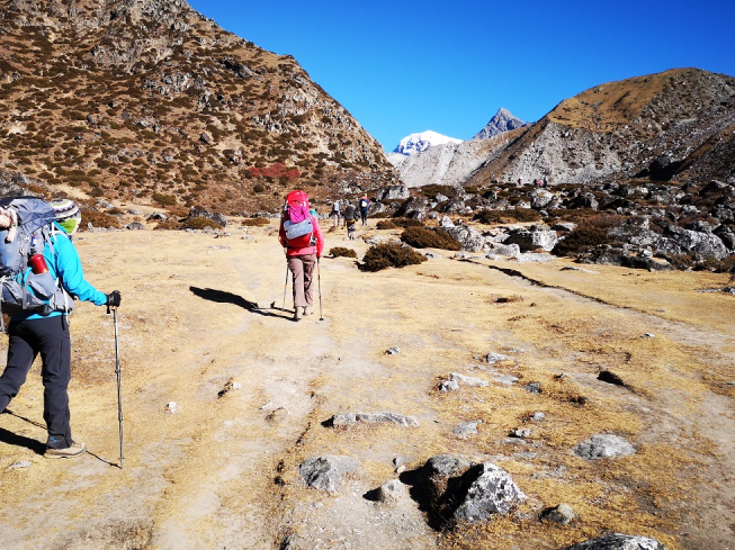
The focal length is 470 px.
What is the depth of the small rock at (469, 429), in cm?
484.0
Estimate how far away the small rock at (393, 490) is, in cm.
376.6
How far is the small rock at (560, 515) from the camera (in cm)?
323.8
